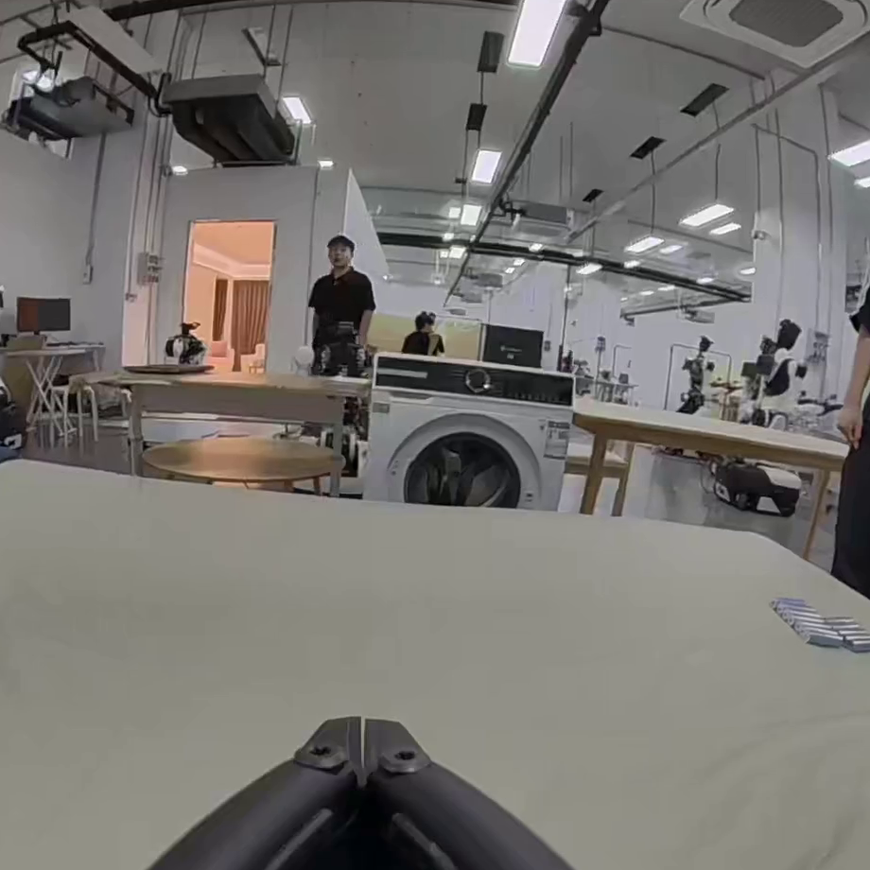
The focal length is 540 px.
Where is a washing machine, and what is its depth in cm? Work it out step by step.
Pixel: (459, 435)
Edges: (369, 424), (568, 443)
Size in pixels = sqrt((568 - 369)^2 + (443 - 424)^2) = 200 px
Real size: about 58.2 cm
Distance from the camera = focal length * real size / size in pixels = 540 * 58.2 / 200 = 157.1 cm
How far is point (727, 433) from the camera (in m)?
1.463
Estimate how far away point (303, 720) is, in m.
0.394
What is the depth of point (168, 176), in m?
5.814
